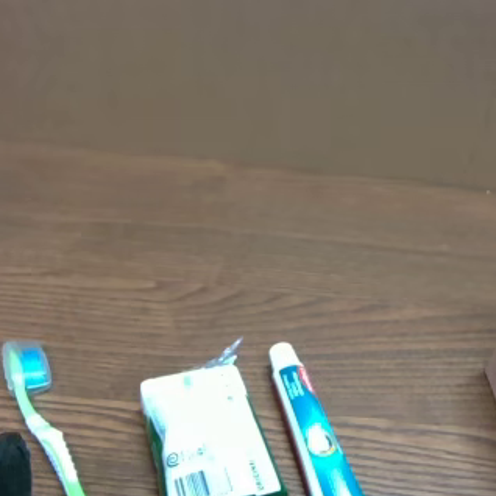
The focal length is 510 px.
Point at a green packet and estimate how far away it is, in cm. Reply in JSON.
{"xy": [223, 492], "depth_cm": 22.9}
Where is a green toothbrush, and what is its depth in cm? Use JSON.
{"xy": [25, 364], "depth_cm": 30.1}
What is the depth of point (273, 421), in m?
0.30
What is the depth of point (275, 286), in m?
0.41
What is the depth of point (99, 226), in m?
0.46
